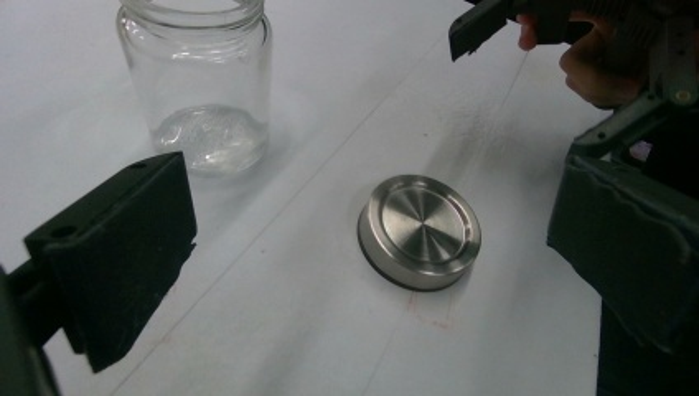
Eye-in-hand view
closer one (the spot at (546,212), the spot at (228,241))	The spot at (228,241).
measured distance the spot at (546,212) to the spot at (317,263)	0.18 metres.
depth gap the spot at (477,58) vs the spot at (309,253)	0.18 metres.
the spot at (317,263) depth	0.20 metres.
